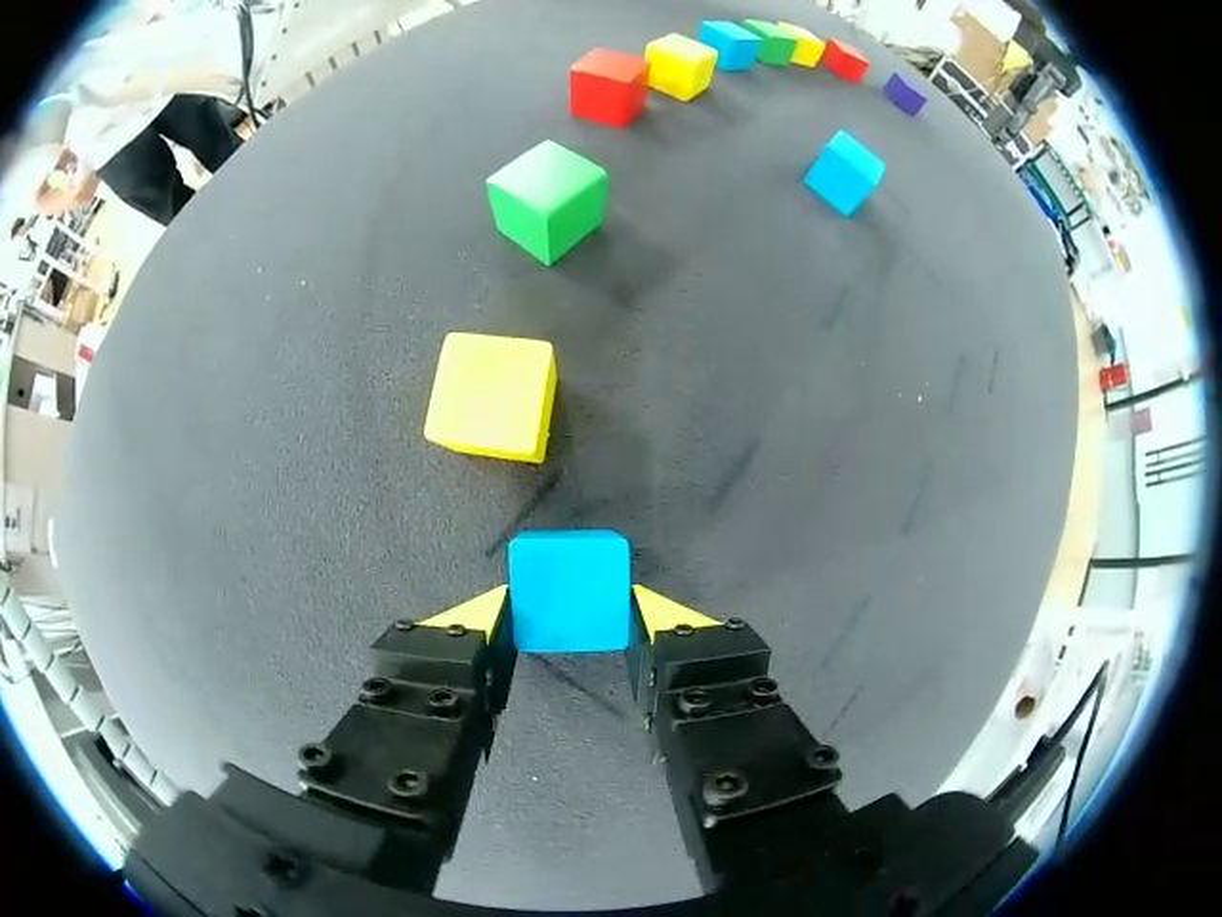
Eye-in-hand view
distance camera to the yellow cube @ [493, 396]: 3.8 inches
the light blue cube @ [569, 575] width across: 1.1 inches
